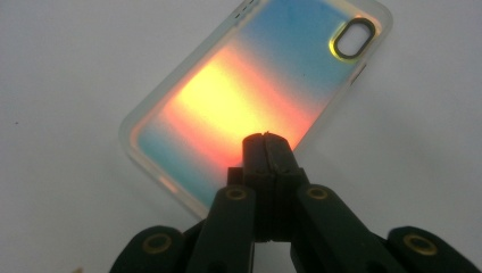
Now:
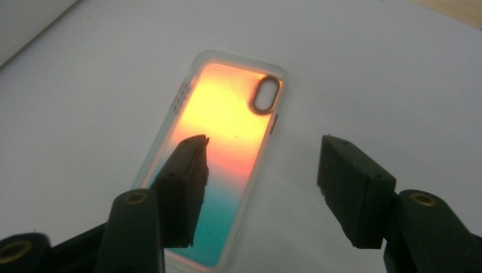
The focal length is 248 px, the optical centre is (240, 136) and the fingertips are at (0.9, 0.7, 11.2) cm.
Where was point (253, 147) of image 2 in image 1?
[325, 92]
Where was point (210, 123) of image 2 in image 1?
[277, 51]
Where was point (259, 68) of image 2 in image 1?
[354, 5]
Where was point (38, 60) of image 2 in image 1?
out of view
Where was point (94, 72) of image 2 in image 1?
out of view
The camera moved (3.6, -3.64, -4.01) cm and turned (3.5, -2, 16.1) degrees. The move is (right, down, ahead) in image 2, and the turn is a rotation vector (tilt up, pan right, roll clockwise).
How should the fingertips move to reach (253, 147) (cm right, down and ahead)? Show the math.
Same point in image 1: (325, 92)
Lens distortion: small
Without the rotation = (325, 92) rotated by (-3.5, 2, -16.1) degrees = (320, 84)
Disparity in x = 320 - 253 = 67 px
Pixels from centre = 320 - 240 = 80 px
Depth = (focal length · move right - pixels from centre · move ahead) / disparity = (248 · 3.6 - 80 · (-4.01)) / 67 = (892.8 - (-320.8)) / 67 = 1213.6 / 67 = 18.1 cm
Right of the camera = (x - centre x) · depth / focal length = (253 - 240) · 18.1 / 248 = 0.9 cm
Down from the camera = (y - centre y) · depth / focal length = (147 - 136) · 18.1 / 248 = 0.8 cm
From the fingertips = (right, down, depth) - fingertips = (0.9, 0.8, 18.1) - (0.9, 0.7, 11.2) = (0.0, 0.1, 6.9) cm
Would the fingertips close on that exact spot? no
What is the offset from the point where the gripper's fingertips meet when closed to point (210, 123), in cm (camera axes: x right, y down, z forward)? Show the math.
Same point in image 1: (277, 51)
Lens distortion: small
Without the rotation = (277, 51) rotated by (-3.5, 2, -16.1) degrees = (262, 59)
Disparity in y = 59 - 123 = -64 px
Pixels from centre = 59 - 136 = -77 px
Depth = (focal length · move down - pixels from centre · move ahead) / disparity = (248 · (-3.64) - (-77) · (-4.01)) / (-64) = (-902.72 - 308.77) / (-64) = -1211.49 / (-64) = 18.9 cm
Right of the camera = (x - centre x) · depth / focal length = (210 - 240) · 18.9 / 248 = -2.3 cm
Down from the camera = (y - centre y) · depth / focal length = (123 - 136) · 18.9 / 248 = -1.0 cm
From the fingertips = (right, down, depth) - fingertips = (-2.3, -1.0, 18.9) - (0.9, 0.7, 11.2) = (-3.2, -1.7, 7.7) cm
Would the fingertips close on that exact spot? no
